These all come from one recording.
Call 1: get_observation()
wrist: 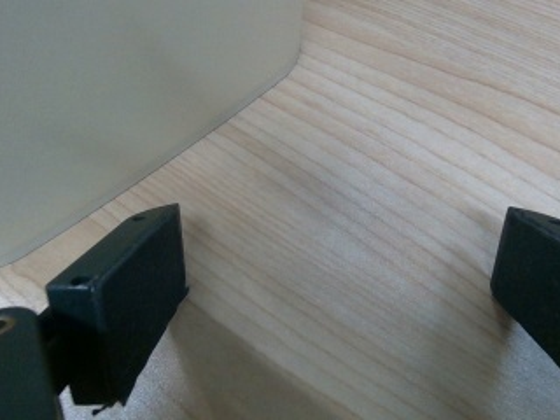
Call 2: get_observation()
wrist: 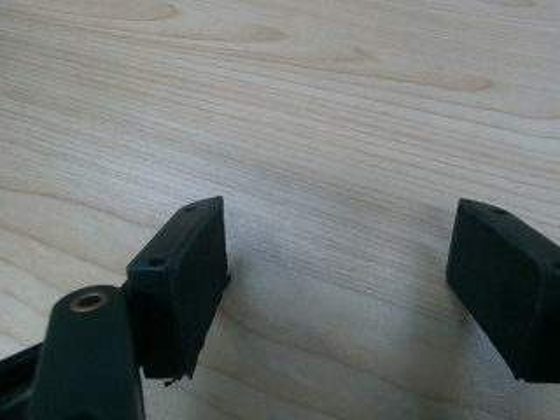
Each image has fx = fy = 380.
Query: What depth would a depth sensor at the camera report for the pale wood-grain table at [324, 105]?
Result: ~5.4 inches
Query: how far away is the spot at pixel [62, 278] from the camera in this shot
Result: ~4.3 inches
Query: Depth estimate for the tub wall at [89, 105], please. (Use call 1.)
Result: ~3.5 inches
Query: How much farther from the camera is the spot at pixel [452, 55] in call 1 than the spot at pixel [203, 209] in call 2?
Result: 2.0 inches
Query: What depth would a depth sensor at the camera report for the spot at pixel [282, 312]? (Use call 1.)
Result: ~3.8 inches
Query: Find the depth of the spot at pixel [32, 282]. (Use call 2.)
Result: ~4.3 inches
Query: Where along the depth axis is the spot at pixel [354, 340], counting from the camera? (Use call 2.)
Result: ~3.8 inches
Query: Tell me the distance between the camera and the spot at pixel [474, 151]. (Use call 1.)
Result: ~4.6 inches
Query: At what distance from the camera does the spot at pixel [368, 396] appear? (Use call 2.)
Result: ~3.5 inches
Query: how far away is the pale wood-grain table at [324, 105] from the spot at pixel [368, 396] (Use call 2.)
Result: ~3.7 inches
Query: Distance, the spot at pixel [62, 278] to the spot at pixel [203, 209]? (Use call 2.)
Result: ~2.1 inches
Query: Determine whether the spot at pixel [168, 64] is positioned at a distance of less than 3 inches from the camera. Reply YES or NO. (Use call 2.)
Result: NO
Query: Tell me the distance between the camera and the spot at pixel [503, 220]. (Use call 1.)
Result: ~4.1 inches
